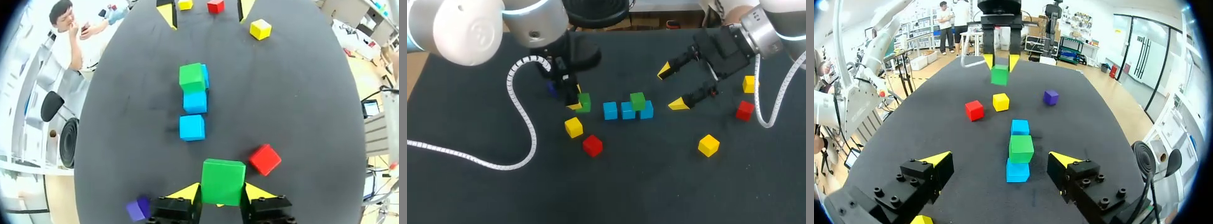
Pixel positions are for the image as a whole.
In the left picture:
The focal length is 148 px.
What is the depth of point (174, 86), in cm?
24.7
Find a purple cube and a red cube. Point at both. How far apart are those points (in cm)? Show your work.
Purple cube: pixel (137, 209), depth ≈ 17.7 cm
Red cube: pixel (265, 159), depth ≈ 18.3 cm
Offset across the image ≈ 20.5 cm
Depth offset = 18.3 - 17.7 = 0.6 cm
Straight-line distance = √(offset across the image² + depth offset²) = √(20.5² + 0.6²) = 20.5 cm
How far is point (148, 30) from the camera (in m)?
0.294
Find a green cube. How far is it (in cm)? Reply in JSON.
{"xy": [223, 181], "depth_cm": 9.8}
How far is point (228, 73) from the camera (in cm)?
24.5
